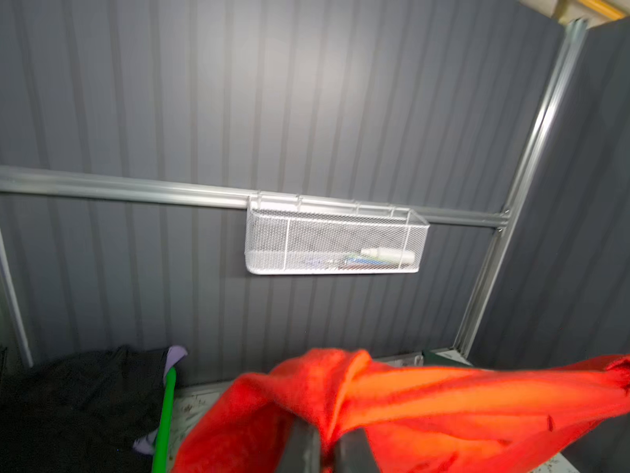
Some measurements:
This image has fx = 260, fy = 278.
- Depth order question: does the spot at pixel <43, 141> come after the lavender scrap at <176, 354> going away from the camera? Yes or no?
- No
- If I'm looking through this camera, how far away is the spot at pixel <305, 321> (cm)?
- ~72.8 cm
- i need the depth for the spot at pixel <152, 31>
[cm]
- ~43.8 cm
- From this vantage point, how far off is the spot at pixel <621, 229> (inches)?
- ~22.3 in
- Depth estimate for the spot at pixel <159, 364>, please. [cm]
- ~56.4 cm
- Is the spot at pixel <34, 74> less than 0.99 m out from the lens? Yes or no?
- Yes
